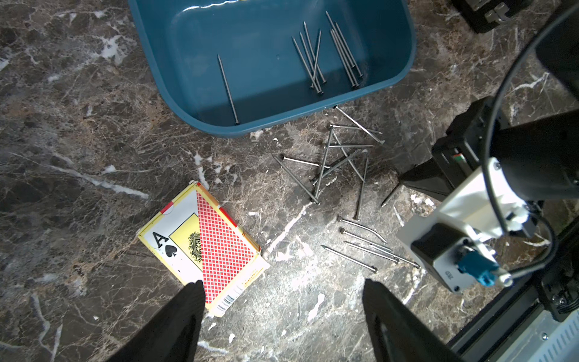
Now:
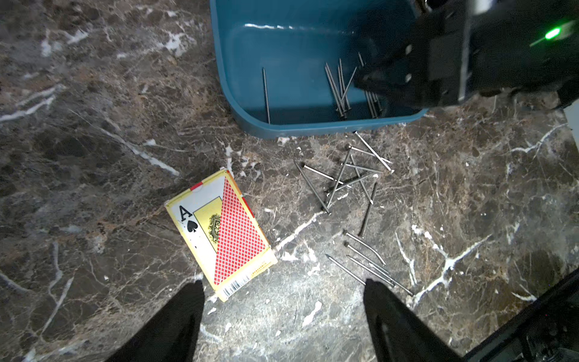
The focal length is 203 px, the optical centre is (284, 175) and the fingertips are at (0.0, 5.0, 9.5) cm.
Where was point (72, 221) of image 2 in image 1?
[46, 270]
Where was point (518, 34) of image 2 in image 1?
out of view
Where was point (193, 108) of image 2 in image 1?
[149, 121]
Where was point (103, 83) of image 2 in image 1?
[40, 114]
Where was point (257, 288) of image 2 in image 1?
[255, 294]
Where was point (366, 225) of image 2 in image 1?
[361, 206]
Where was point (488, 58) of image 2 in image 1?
out of view
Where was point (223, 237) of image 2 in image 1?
[206, 254]
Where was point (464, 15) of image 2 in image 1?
out of view
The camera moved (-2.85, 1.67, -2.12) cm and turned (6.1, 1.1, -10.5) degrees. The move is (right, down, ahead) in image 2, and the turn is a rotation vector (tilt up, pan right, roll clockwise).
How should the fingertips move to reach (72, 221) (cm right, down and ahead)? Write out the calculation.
Match in image 1: (46, 270)
Lens distortion: small
Corrected for the turn = (46, 270) rotated by (-6.1, -1.1, 10.5) degrees = (9, 251)
Parallax in x = 9 - 72 = -63 px
Pixels from centre = 9 - 284 = -275 px
Depth = (focal length * move right - pixels from centre * move ahead) / parallax = (203 * (-2.85) - (-275) * (-2.12)) / (-63) = (-578.55 - 583) / (-63) = -1161.55 / (-63) = 18.4 cm
Right of the camera: about -19.3 cm
Down from the camera: about 3.9 cm
From the fingertips = (right, down, depth) - fingertips = (-19.3, 3.9, 18.4) - (0.0, 5.0, 9.5) = (-19.3, -1.1, 8.9) cm
Would the fingertips close on that exact spot? no
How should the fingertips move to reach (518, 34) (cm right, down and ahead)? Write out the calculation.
Match in image 1: out of view, so can't triangulate
Depth: about 12.9 cm
Right of the camera: about 14.9 cm
Down from the camera: about -8.4 cm
From the fingertips = (right, down, depth) - fingertips = (14.9, -8.4, 12.9) - (0.0, 5.0, 9.5) = (14.9, -13.4, 3.4) cm
Would the fingertips close on that exact spot? no
